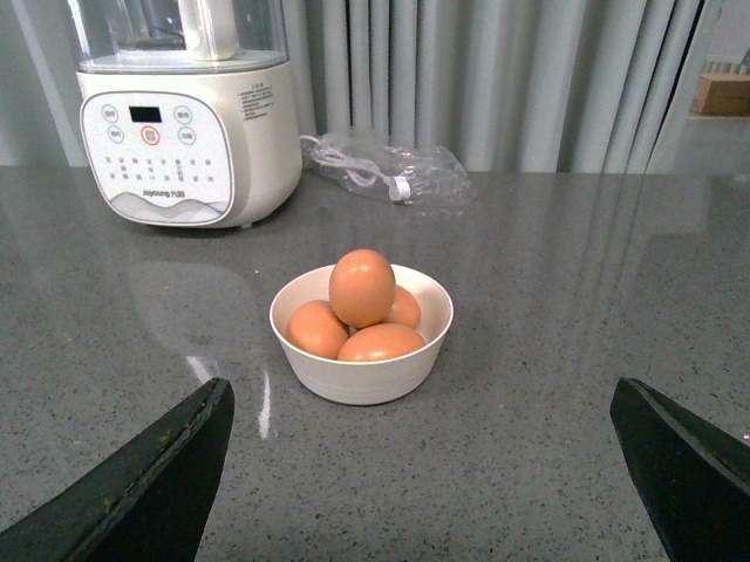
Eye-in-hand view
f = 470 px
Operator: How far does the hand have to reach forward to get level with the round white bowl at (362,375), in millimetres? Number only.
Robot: 129
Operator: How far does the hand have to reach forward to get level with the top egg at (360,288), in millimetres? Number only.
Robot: 168
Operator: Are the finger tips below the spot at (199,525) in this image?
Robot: no
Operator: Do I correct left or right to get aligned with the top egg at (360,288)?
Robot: left
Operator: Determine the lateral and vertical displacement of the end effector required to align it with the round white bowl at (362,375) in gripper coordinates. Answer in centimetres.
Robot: left: 1.6; down: 10.7
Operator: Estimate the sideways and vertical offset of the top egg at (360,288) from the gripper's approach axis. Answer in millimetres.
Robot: left: 18; down: 72
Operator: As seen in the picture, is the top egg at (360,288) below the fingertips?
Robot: no
